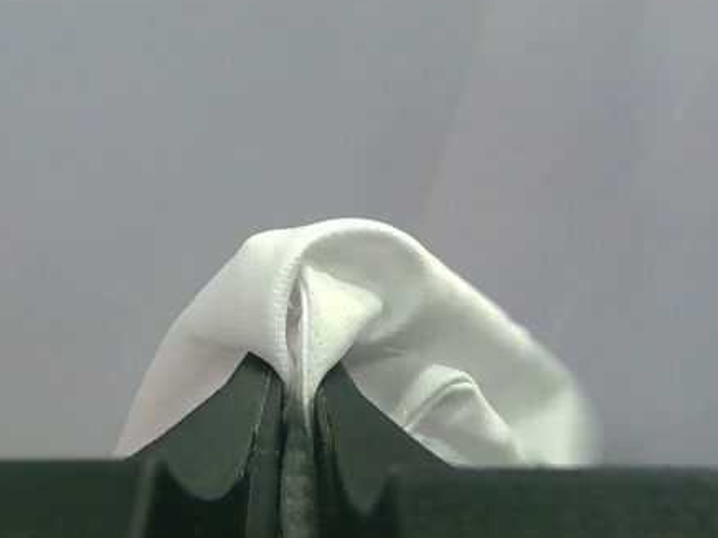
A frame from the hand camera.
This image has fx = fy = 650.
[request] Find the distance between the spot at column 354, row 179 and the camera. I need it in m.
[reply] 0.773 metres.
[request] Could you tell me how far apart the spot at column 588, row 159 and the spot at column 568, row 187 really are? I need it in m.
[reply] 0.041 metres.
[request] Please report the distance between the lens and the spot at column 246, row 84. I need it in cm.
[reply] 57.8 centimetres.
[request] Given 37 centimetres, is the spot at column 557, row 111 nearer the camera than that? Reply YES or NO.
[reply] NO.
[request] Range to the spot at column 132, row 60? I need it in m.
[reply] 0.483 metres.
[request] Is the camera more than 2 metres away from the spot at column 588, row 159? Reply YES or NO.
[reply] NO.
